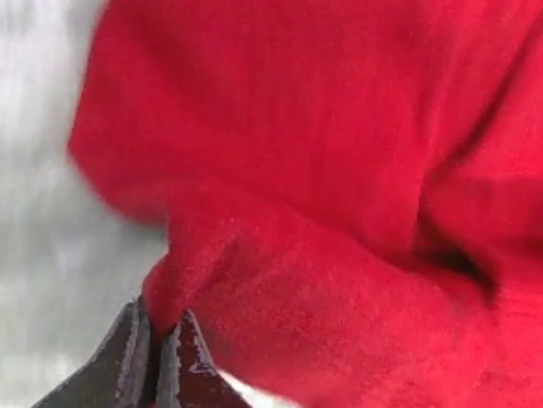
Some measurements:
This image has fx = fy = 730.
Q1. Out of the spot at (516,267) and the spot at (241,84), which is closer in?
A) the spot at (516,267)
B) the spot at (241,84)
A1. B

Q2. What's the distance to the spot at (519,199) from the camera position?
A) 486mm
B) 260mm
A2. B

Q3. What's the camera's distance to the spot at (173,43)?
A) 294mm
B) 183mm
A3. B

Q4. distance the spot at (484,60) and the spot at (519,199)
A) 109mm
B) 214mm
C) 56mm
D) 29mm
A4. C

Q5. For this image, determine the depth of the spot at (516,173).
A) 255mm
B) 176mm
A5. A

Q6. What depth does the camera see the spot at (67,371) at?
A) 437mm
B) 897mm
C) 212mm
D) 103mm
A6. C

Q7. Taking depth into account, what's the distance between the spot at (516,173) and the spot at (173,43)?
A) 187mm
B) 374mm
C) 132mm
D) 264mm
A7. C

